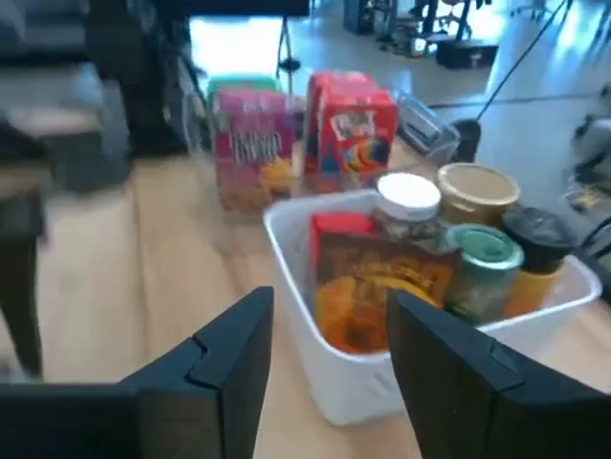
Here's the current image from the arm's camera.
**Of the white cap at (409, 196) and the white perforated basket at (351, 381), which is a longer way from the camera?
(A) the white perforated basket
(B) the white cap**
B

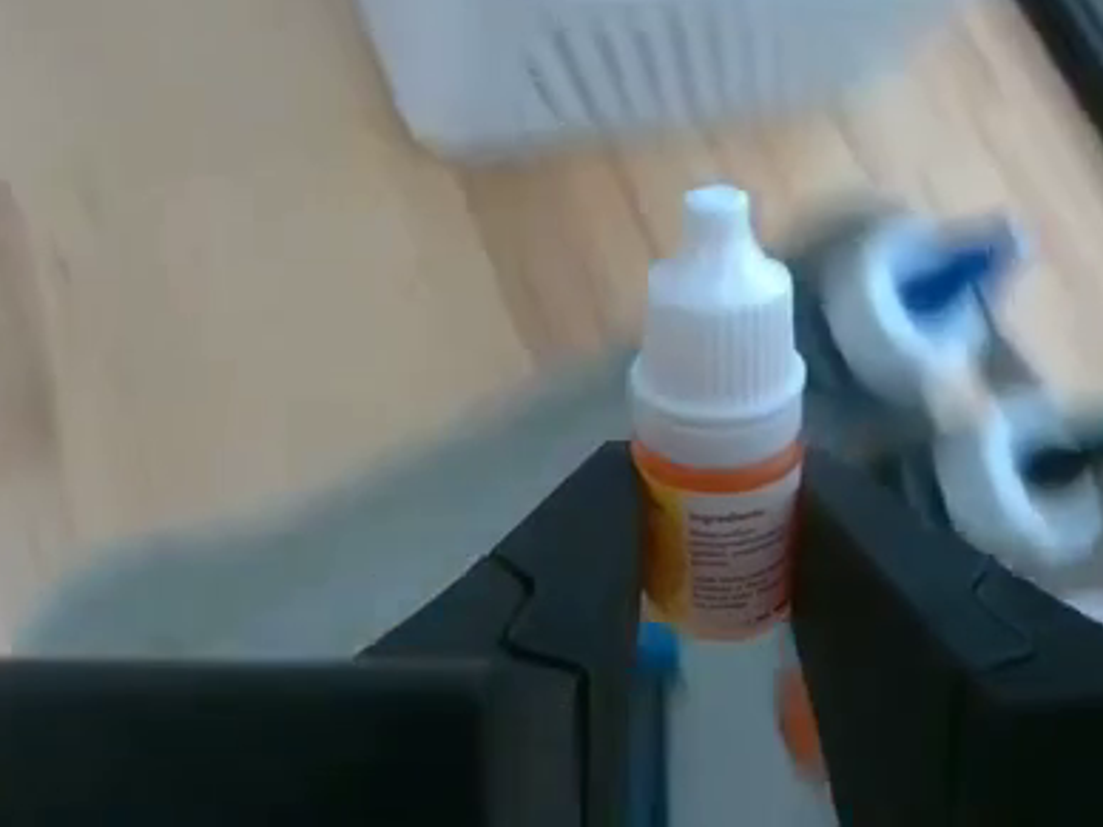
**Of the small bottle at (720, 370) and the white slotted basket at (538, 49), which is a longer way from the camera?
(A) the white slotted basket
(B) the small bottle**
A

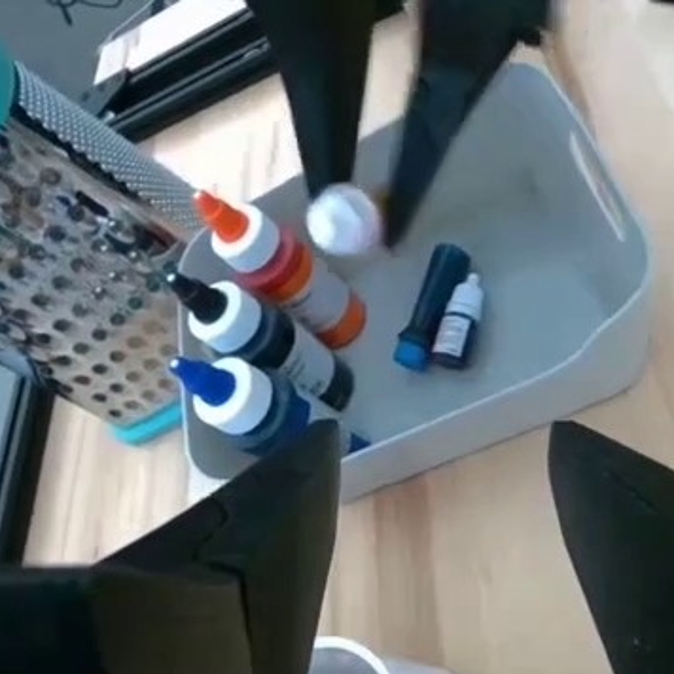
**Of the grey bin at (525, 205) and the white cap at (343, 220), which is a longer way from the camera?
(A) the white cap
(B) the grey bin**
B

